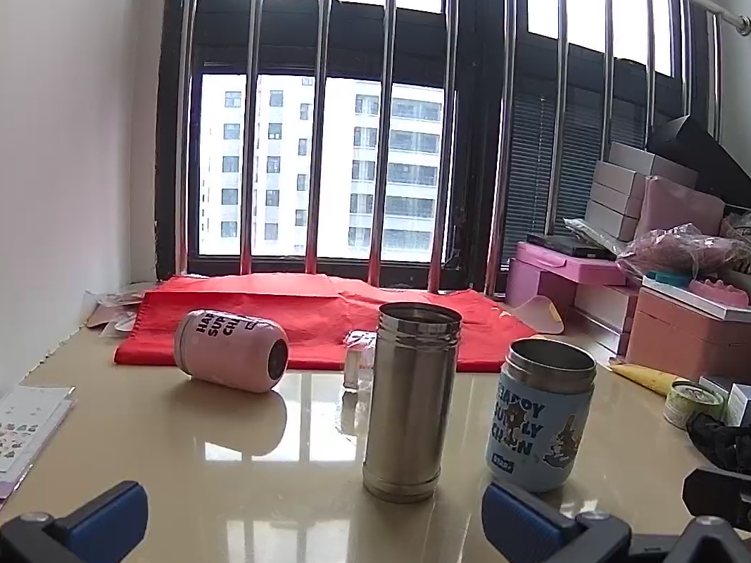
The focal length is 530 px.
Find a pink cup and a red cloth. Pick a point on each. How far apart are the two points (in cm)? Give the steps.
Pink cup: at (234, 351), depth ≈ 56.0 cm
Red cloth: at (317, 310), depth ≈ 81.0 cm
Gap across the image ≈ 11.0 cm
Depth gap = 81.0 − 56.0 = 25.0 cm
Distance = √(gap across the image² + depth gap²) = √(11.0² + 25.0²) = 27.3 cm
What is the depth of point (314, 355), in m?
0.698
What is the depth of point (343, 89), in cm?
96.3
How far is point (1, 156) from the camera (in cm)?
48.8
